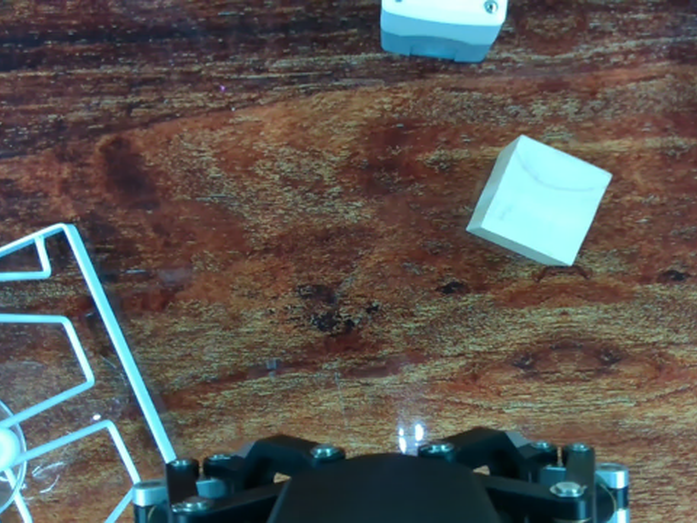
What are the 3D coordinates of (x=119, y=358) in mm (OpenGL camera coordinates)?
(-153, -65, -451)

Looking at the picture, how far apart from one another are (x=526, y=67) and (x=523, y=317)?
0.554 ft

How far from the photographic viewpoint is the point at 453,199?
442 mm

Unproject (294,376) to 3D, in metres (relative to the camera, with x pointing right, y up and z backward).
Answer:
(-0.037, -0.079, -0.448)

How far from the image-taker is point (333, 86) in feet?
1.46

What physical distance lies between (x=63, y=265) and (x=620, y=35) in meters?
0.41

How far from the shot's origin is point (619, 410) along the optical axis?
0.44 m

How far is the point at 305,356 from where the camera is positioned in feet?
1.47

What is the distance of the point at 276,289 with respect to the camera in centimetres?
44.8

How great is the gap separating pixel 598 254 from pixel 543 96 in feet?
0.37

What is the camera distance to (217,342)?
1.475 ft

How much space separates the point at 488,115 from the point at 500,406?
0.648 feet

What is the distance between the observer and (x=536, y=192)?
37.9 cm

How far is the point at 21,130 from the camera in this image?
45.4cm

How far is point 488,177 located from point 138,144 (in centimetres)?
23.6

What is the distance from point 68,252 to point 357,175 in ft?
0.66

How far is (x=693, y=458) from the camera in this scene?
0.44 meters

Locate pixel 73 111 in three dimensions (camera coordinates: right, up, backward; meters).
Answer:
(-0.183, 0.100, -0.453)
